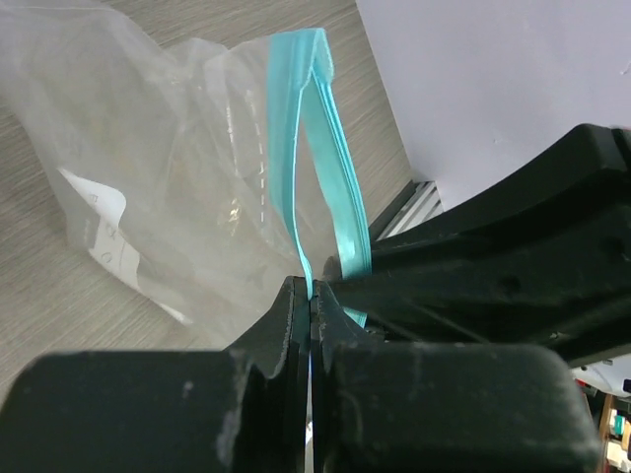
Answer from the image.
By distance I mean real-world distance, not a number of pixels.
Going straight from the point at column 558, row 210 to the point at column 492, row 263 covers 0.03 m.
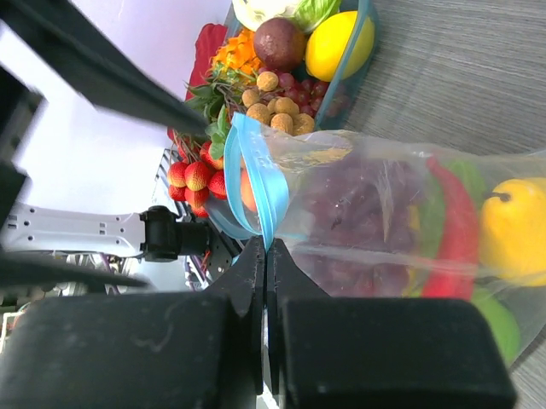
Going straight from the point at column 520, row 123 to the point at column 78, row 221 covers 0.52 m.
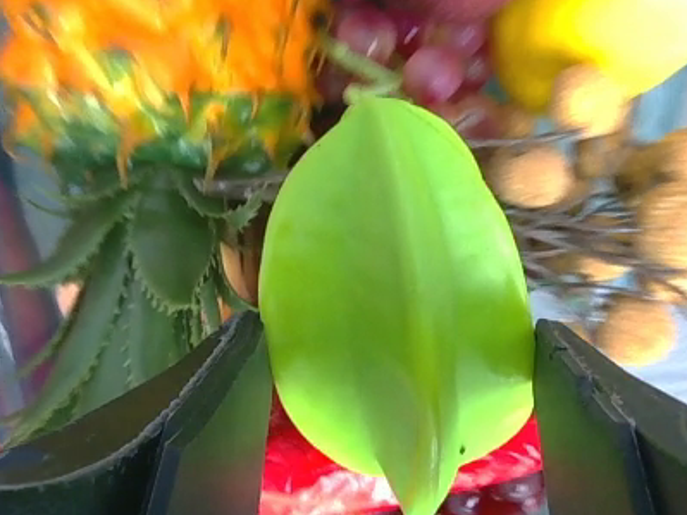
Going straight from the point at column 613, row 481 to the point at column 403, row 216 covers 0.06 m.
